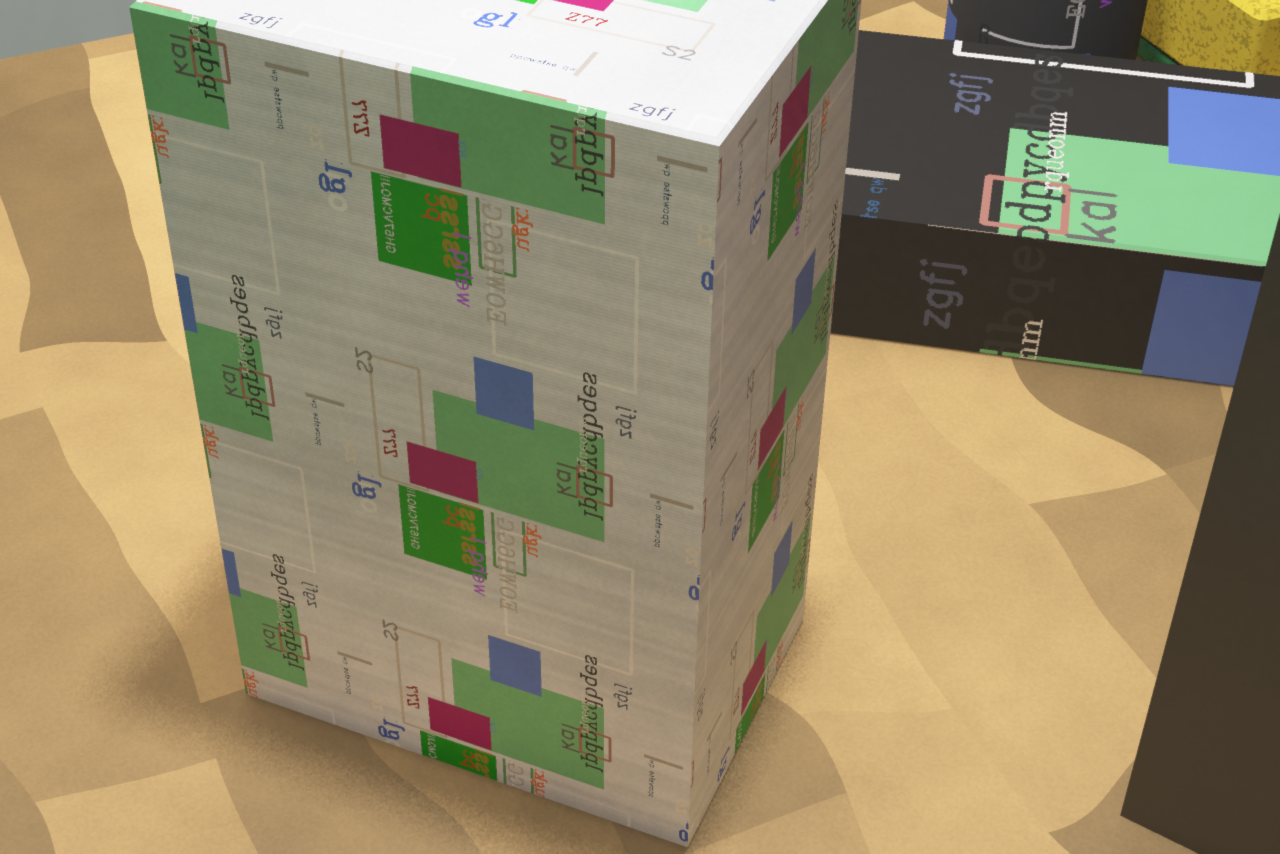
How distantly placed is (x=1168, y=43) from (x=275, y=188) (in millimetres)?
355

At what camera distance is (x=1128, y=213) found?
466 millimetres

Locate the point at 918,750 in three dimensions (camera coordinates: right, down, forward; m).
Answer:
(0.055, 0.063, 0.387)

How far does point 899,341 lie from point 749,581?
0.145 m

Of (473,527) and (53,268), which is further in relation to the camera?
(53,268)

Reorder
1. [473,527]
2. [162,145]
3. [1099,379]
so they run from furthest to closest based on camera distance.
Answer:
[1099,379], [473,527], [162,145]

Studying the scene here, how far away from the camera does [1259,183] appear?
1.565 ft

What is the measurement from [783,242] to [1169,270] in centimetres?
17.4

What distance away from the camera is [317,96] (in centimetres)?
29.3

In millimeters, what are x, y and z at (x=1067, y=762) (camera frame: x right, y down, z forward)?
(83, 65, 385)

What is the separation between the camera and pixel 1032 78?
514 millimetres

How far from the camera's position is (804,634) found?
411 millimetres

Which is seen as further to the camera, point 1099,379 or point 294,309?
point 1099,379

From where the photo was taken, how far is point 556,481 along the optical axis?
0.322 m

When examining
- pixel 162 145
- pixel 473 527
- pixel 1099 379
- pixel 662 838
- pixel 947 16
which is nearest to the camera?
pixel 162 145

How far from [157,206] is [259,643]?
186mm

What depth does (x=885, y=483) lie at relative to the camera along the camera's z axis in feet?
1.467

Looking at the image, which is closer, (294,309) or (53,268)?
(294,309)

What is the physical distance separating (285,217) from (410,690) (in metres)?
0.104

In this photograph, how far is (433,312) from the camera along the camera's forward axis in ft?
1.017

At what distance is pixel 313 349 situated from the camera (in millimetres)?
326

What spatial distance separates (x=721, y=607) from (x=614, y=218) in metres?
0.086

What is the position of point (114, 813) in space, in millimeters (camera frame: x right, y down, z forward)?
(-99, 73, 373)
